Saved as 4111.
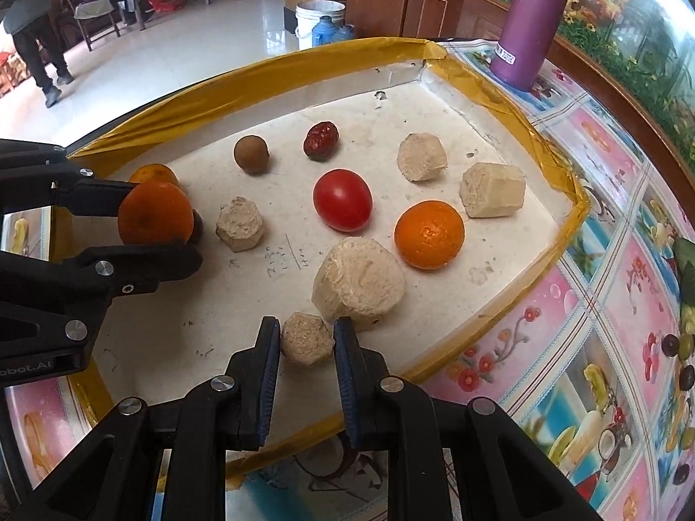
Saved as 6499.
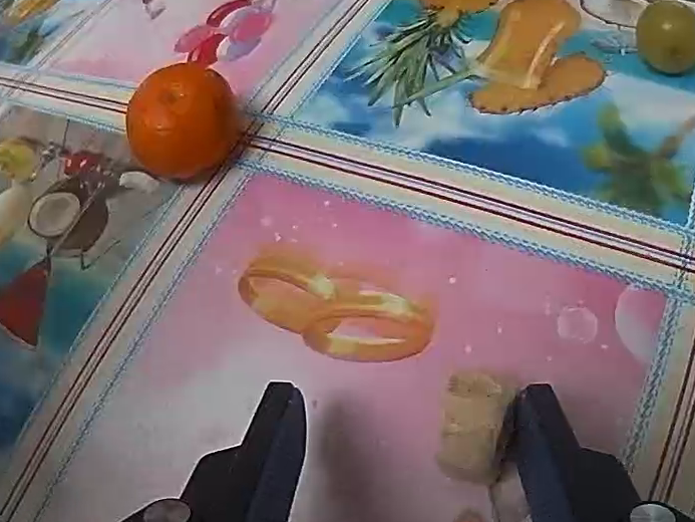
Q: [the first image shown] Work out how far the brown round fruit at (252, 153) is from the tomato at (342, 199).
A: They're about 2.4 inches apart.
